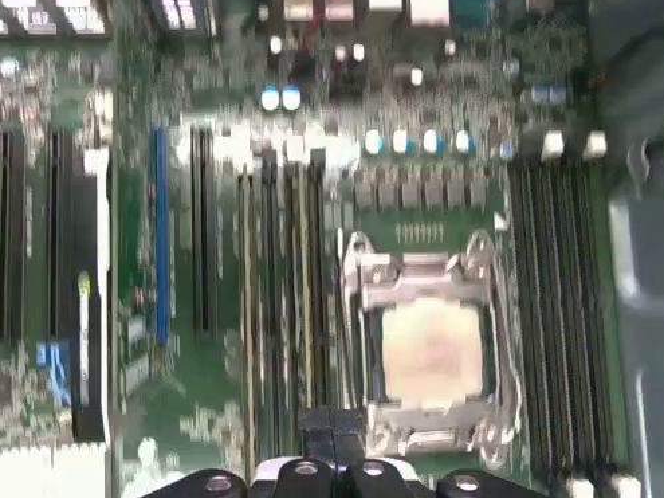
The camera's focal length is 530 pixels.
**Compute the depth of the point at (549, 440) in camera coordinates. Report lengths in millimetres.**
242 millimetres.

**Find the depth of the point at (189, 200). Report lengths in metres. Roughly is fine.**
0.23 metres.

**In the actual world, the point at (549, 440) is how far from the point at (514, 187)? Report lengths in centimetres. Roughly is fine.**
11 centimetres.

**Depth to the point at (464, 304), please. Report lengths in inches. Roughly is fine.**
9 inches.

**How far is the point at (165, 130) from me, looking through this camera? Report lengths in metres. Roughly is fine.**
0.23 metres.

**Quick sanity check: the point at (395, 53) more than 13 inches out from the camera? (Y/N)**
N.

